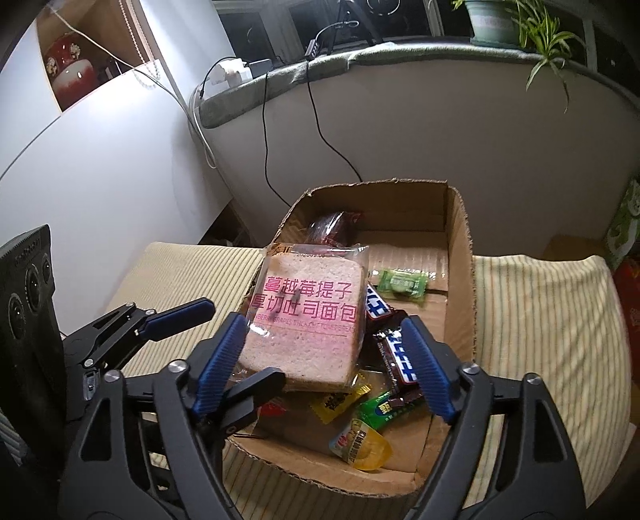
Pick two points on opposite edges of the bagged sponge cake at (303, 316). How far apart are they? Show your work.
Actual size ≈ 8.4 cm
Opposite edges: (248, 312), (363, 321)
Size in pixels = √((363 - 248)² + (321 - 312)²) = 115 px
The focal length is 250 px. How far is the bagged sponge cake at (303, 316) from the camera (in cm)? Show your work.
Depth = focal length × actual size / size in pixels = 250 × 8.4 / 115 = 18.3 cm
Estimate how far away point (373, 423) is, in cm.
14.4
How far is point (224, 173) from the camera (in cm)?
66.0
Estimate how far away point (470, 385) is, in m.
0.06
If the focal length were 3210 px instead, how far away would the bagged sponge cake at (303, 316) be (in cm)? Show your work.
Depth = focal length × actual size / size in pixels = 3210 × 8.4 / 115 = 234.5 cm
